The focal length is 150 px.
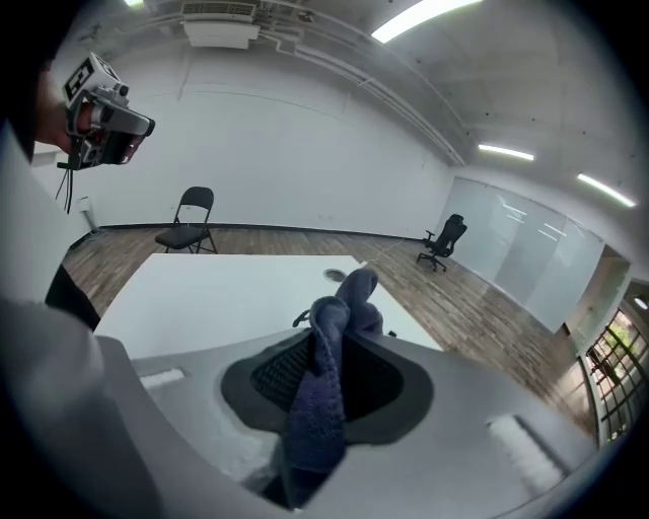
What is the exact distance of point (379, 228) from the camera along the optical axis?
342.8cm

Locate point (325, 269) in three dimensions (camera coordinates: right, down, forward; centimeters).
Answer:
(-1.1, 3.2, 40.4)

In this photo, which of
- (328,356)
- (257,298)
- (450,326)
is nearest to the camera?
(328,356)

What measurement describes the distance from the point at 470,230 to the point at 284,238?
171.38 inches

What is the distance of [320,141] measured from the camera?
209.4 centimetres

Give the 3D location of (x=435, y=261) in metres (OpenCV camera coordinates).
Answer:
(2.018, 0.075, 2.565)

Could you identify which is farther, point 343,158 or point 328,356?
point 343,158

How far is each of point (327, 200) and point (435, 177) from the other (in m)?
3.05

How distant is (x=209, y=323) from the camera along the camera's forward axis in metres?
0.19

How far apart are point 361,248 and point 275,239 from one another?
4.764 ft

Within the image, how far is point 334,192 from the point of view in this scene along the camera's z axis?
2.62 m

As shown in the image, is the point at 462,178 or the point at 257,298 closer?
the point at 257,298

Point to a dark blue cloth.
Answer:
[322, 400]

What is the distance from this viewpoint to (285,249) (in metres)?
2.04

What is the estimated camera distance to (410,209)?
3.46m

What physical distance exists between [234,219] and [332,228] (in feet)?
5.80

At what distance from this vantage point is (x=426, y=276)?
87.27 inches

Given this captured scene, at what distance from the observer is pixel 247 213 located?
7.448ft
